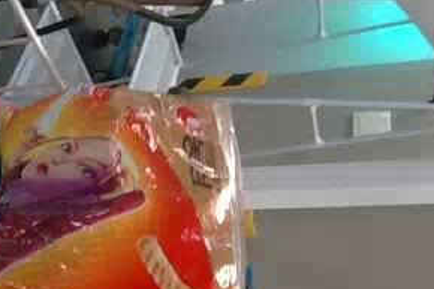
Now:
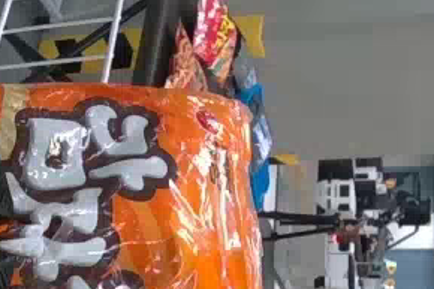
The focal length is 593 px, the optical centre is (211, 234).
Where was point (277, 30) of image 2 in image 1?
[269, 212]
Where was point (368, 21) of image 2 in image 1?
[359, 209]
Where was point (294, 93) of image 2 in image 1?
[284, 271]
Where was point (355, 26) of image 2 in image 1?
[346, 212]
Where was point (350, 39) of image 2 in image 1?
[342, 224]
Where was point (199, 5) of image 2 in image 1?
hidden
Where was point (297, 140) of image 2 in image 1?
out of view
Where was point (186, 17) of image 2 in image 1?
hidden
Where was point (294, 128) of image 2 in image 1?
out of view
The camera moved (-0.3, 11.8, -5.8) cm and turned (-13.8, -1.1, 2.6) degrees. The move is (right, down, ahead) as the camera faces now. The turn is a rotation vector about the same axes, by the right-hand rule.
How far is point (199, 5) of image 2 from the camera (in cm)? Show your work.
Match in image 1: hidden, so can't triangulate
Estimated depth: about 123.0 cm
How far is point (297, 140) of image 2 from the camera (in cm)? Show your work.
Match in image 1: out of view, so can't triangulate
Estimated depth: about 224.9 cm
